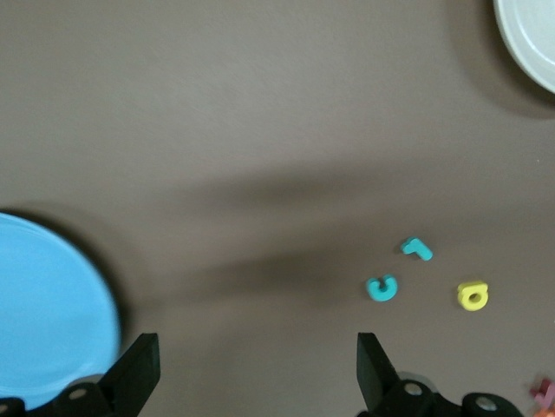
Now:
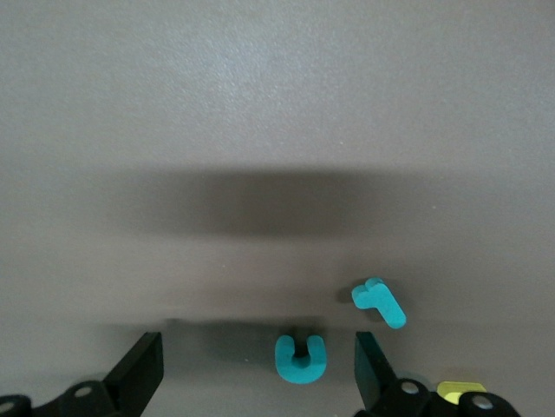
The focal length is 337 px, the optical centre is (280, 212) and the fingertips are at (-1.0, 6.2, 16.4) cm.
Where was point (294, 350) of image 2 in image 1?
[378, 283]
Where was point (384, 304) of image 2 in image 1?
[419, 249]
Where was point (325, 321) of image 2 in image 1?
[390, 265]
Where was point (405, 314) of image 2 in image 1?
[432, 251]
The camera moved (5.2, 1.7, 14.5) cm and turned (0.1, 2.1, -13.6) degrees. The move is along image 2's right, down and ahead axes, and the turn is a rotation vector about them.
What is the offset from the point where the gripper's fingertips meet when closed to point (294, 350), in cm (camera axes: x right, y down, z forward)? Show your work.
Same point in image 1: (378, 283)
Lens distortion: small
Corrected for the turn = (378, 283) rotated by (-0.1, -2.1, 13.6) degrees = (346, 302)
Parallax in x = 346 - 294 = 52 px
Pixels from centre = 346 - 280 = 66 px
Depth = (focal length * move right - pixels from centre * move ahead) / parallax = (337 * 5.2 - 66 * 14.5) / 52 = (1752.4 - 957) / 52 = 795.4 / 52 = 15.3 cm
Right of the camera = (x - centre x) * depth / focal length = (294 - 280) * 15.3 / 337 = 0.6 cm
Down from the camera = (y - centre y) * depth / focal length = (350 - 212) * 15.3 / 337 = 6.3 cm
From the fingertips = (right, down, depth) - fingertips = (0.6, 6.3, 15.3) - (-1.0, 6.2, 16.4) = (1.6, 0.1, -1.1) cm
If I closed now, would that point be between the fingertips? yes
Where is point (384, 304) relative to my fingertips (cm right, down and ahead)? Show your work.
Same point in image 1: (419, 249)
Lens distortion: small
Corrected for the turn = (419, 249) rotated by (-0.1, -2.1, 13.6) degrees = (392, 279)
Parallax in y = 279 - 304 = -25 px
Pixels from centre = 279 - 212 = 67 px
Depth = (focal length * move down - pixels from centre * move ahead) / parallax = (337 * 1.7 - 67 * 14.5) / (-25) = (572.9 - 971.5) / (-25) = -398.6 / (-25) = 15.9 cm
Right of the camera = (x - centre x) * depth / focal length = (384 - 280) * 15.9 / 337 = 4.9 cm
Down from the camera = (y - centre y) * depth / focal length = (304 - 212) * 15.9 / 337 = 4.3 cm
From the fingertips = (right, down, depth) - fingertips = (4.9, 4.3, 15.9) - (-1.0, 6.2, 16.4) = (5.9, -1.9, -0.5) cm
If I closed now, would that point be between the fingertips? no
